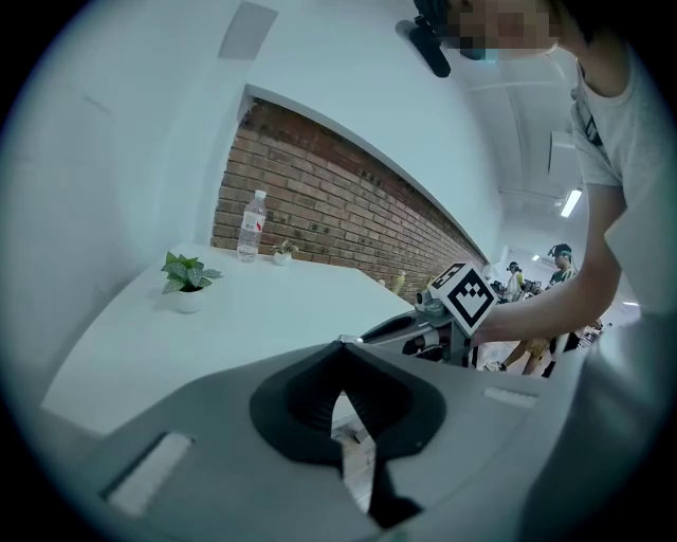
Estimate the real-world distance between pixel [433, 230] and pixel [480, 205]. In centimetres, please. Leave out the unit.
Answer:
119.9
Find the depth of pixel [408, 195]. In centimetres, please. Leave out the unit.
Answer:
114.3
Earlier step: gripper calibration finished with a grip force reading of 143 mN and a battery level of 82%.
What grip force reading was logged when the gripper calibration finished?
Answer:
143 mN
need distance the bare brick wall @ [316, 201] to pixel [374, 157]
In centimetres, please. Leave out the unit.
Answer:
44.3
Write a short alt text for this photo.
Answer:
A fisheye view past a dark gripper shows a white table with potted plants and a bottle, while a person reaches in from the right.
How far off is the bare brick wall @ [316, 201] from whoever took this picture in centimetres? Leave out the unit.
Answer:
81.8
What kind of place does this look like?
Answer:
It looks like a bright indoor room with white walls, a section of exposed brick and other people in the background.
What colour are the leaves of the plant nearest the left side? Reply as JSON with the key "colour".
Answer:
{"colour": "green"}
